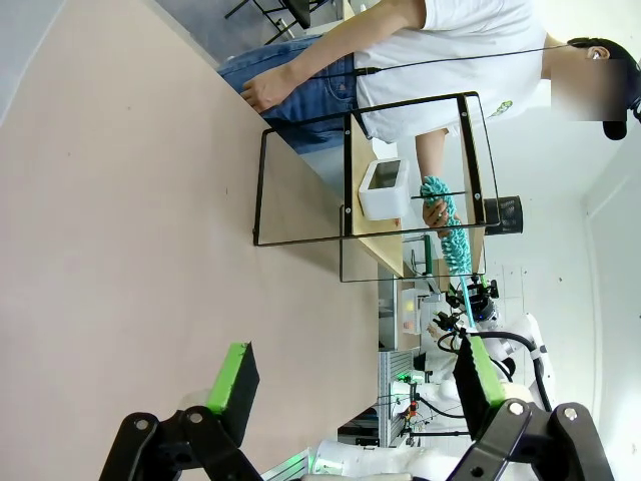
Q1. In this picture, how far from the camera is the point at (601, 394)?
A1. It's 2.490 m away.

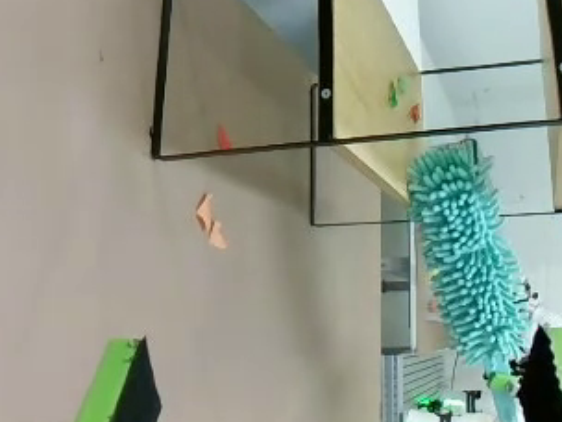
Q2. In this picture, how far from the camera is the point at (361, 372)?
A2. It's 1.109 m away.

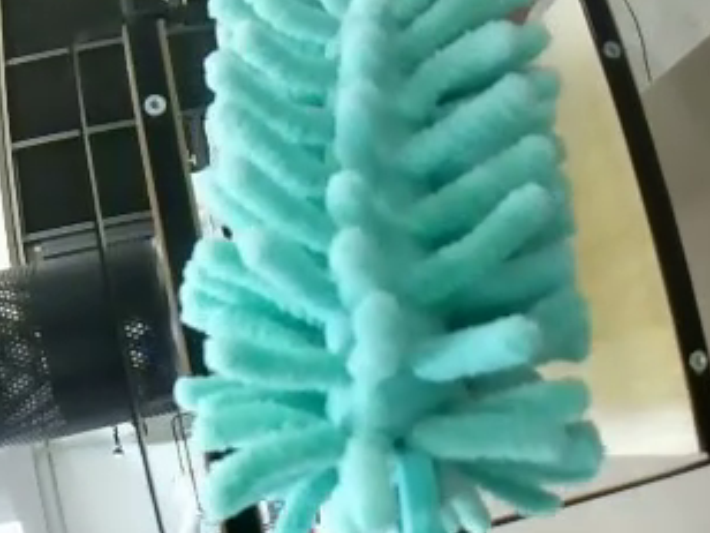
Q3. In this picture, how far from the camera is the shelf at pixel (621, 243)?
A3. It's 0.328 m away.

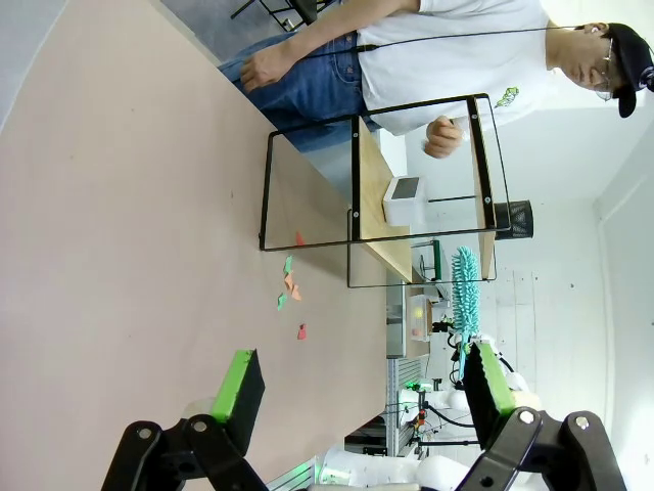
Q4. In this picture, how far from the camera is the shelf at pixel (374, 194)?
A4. It's 0.567 m away.

